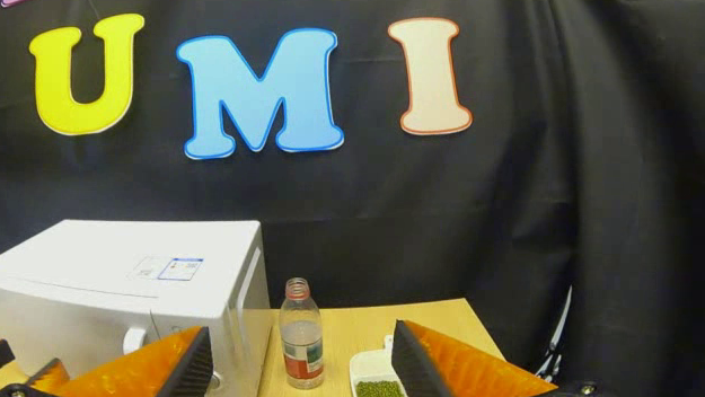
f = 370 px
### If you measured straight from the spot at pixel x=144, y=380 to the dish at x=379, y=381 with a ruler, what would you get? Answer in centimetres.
47

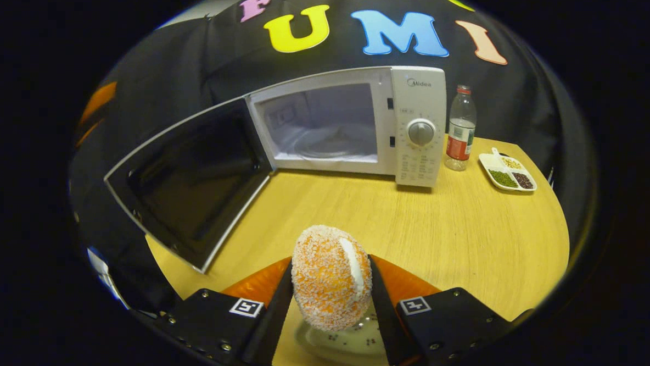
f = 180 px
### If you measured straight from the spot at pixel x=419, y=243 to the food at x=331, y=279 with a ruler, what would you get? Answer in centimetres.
18

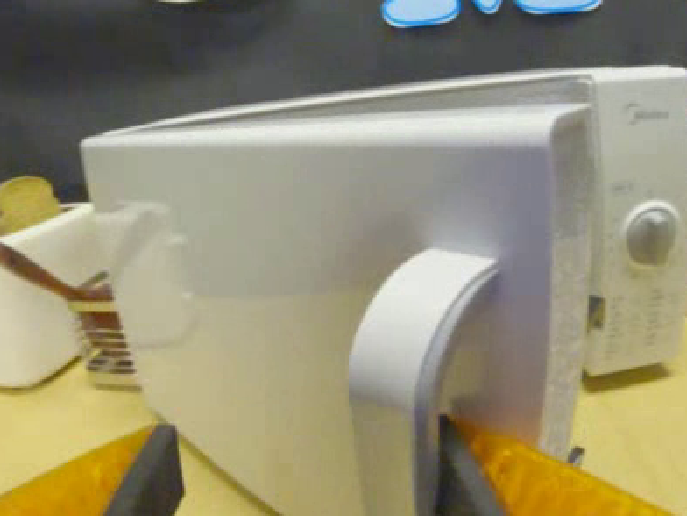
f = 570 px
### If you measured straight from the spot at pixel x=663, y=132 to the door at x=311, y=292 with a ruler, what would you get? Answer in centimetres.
30

